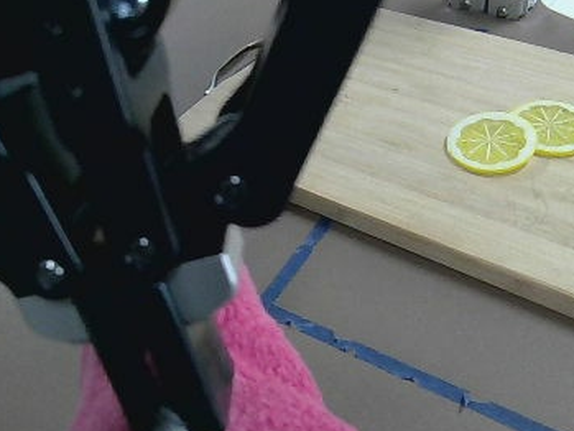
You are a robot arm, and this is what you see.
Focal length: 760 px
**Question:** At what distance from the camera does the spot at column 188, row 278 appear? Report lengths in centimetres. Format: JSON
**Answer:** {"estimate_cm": 15.1}

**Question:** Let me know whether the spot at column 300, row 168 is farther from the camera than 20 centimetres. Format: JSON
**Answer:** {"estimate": false}

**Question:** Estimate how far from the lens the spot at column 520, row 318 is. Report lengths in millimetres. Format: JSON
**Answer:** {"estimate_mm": 443}

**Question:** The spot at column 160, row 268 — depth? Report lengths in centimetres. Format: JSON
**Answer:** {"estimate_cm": 14.7}

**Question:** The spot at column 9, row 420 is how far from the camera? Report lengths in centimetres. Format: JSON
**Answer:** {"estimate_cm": 40.0}

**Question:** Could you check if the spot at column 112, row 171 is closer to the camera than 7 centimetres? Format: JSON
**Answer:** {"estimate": false}

